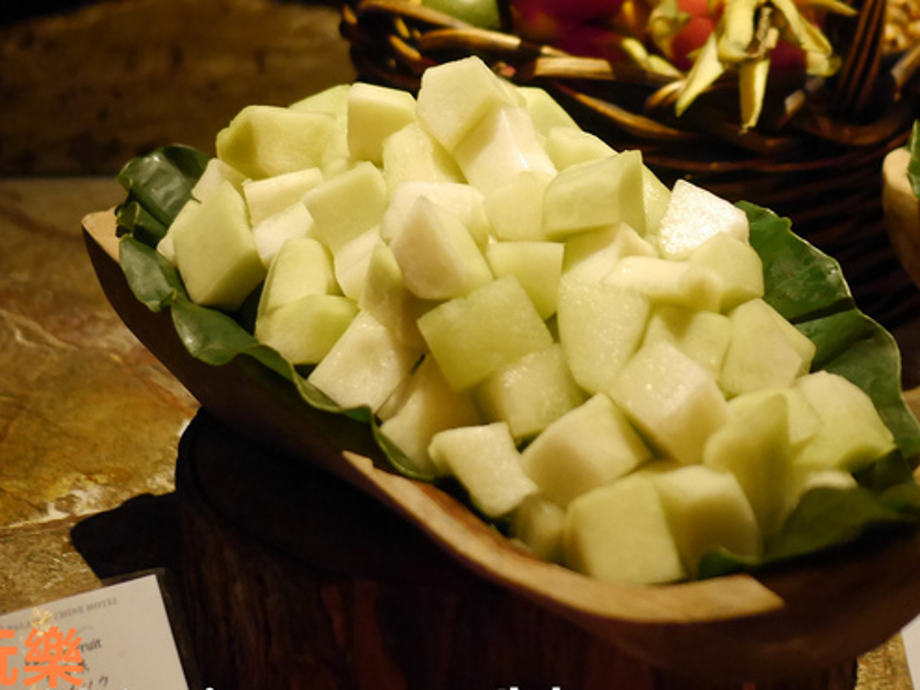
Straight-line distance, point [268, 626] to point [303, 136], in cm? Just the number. 21.0
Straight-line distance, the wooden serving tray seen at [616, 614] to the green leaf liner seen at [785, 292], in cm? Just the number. 20.6
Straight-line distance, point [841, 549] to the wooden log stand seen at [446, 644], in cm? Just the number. 16.5
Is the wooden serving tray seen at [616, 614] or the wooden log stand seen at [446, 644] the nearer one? wooden serving tray
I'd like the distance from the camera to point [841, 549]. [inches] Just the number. 25.7
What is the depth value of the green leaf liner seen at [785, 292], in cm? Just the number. 79.5
